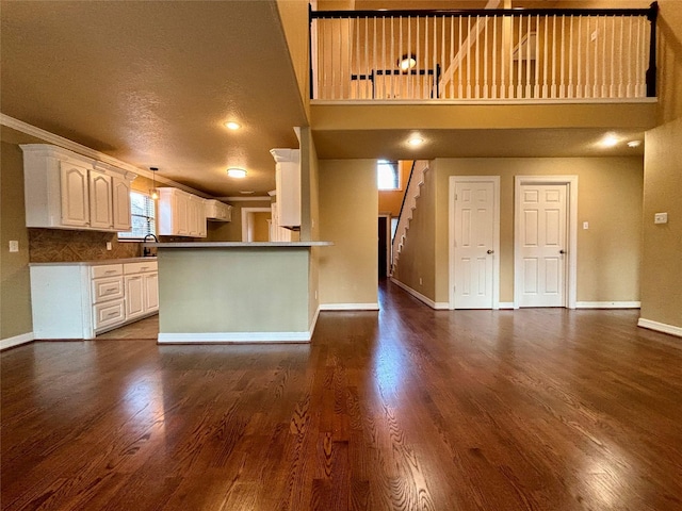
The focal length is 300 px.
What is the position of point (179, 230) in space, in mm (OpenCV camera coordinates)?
(-3096, -480, 5820)

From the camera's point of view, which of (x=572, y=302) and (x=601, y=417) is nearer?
(x=601, y=417)

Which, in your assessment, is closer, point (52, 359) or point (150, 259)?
point (52, 359)

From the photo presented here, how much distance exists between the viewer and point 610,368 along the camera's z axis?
2.41 meters

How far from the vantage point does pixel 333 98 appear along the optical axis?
361 centimetres

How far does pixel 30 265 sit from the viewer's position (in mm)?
3260

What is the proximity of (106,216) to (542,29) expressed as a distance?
747 cm

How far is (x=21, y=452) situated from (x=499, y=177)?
5.49 meters

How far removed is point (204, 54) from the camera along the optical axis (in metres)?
1.98

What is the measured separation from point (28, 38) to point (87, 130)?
170cm

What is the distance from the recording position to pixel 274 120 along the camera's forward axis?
3066mm

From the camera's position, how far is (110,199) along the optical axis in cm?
404

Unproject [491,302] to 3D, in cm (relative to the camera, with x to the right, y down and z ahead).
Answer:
(234, 74, 471)

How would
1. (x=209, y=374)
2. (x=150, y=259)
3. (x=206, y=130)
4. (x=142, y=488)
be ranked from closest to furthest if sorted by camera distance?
(x=142, y=488), (x=209, y=374), (x=206, y=130), (x=150, y=259)

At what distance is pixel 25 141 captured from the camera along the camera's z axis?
322cm

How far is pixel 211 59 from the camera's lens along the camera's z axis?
2029mm

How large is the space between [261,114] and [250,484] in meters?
2.87

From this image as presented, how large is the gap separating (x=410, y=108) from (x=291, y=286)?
240cm

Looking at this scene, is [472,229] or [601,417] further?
[472,229]

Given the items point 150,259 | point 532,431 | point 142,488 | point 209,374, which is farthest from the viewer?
point 150,259

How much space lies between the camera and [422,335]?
333 centimetres

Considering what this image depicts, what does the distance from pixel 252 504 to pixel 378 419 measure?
0.78 metres

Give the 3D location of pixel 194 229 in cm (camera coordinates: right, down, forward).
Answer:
(-307, -55, 636)
